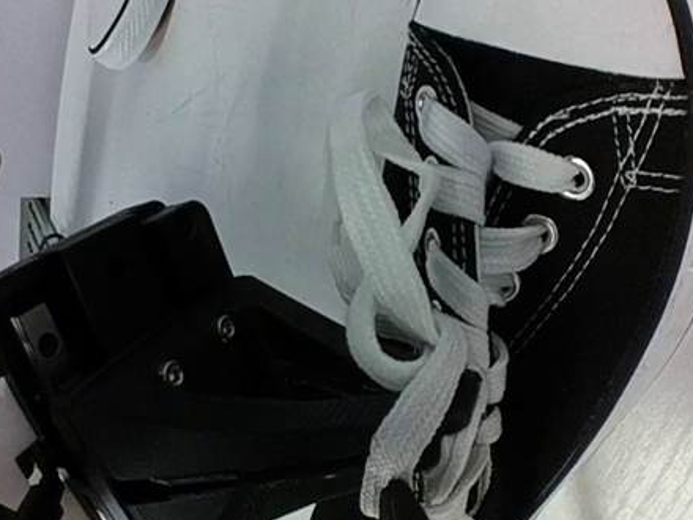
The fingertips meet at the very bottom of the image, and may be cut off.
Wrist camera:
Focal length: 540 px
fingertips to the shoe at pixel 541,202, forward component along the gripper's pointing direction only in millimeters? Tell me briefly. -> It's 40 mm.
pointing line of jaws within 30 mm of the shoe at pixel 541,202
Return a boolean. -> false
